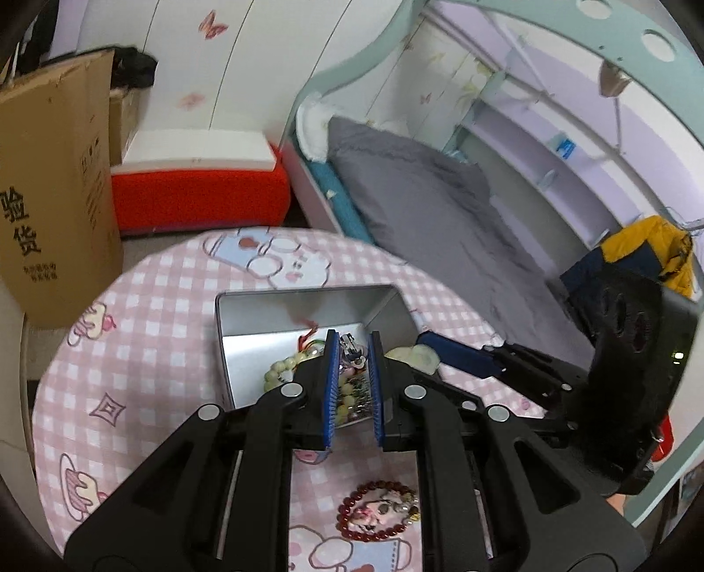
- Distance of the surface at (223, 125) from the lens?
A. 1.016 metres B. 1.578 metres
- A. 1.016 metres
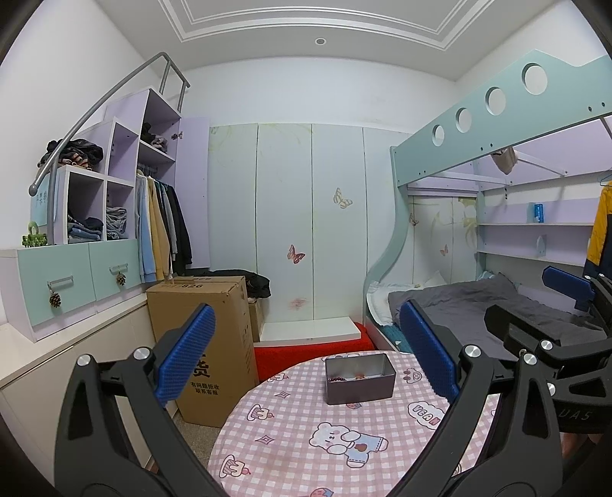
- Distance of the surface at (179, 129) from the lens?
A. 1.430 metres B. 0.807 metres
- A. 1.430 metres
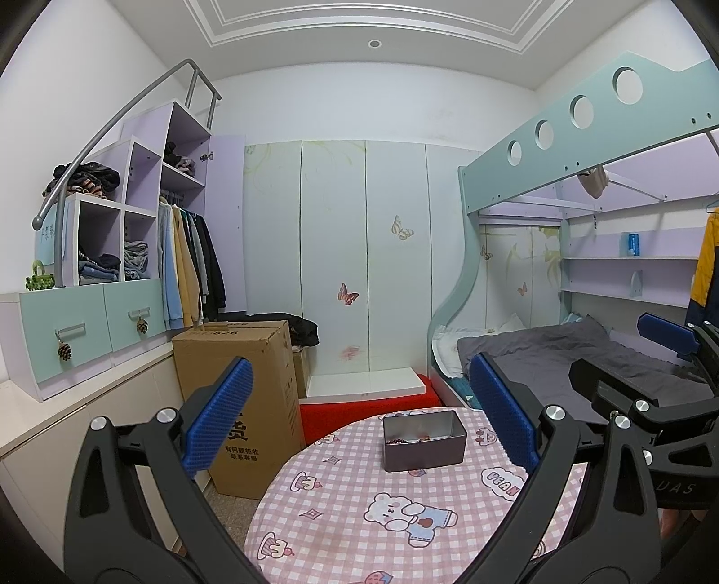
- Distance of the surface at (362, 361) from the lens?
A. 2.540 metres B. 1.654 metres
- B. 1.654 metres
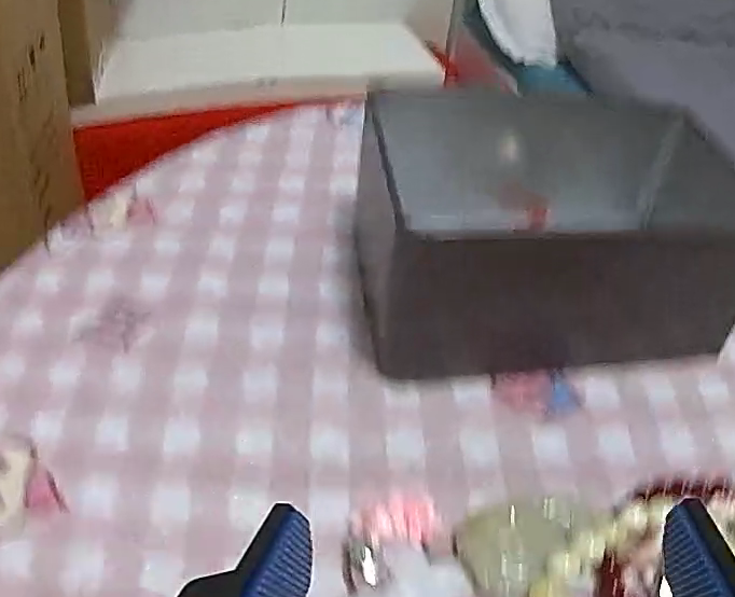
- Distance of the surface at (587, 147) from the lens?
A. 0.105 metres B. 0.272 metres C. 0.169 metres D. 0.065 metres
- B. 0.272 metres
